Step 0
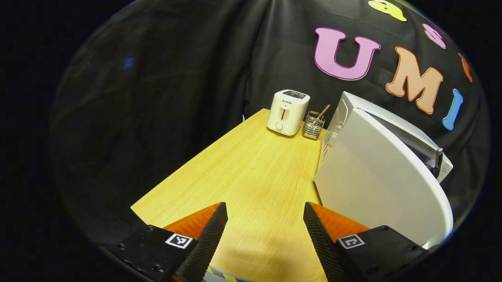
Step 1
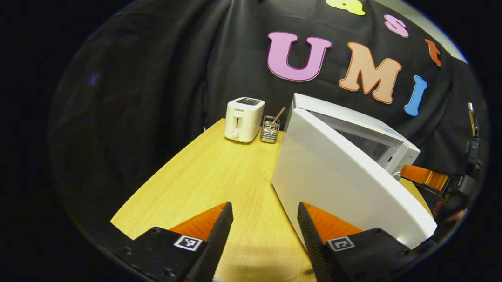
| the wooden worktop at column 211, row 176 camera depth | 40.3 cm |
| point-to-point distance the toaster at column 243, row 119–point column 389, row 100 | 76.0 cm |
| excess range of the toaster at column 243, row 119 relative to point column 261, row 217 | 25.7 cm |
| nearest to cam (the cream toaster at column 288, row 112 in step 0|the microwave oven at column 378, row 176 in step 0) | The microwave oven |
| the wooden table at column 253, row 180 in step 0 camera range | 35.8 cm |
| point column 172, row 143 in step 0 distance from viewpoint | 54.8 cm |
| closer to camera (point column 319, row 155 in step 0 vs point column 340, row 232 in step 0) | Point column 340, row 232 in step 0 |
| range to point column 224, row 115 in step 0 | 79.7 cm |
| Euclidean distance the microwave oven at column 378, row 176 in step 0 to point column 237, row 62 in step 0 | 74.8 cm |
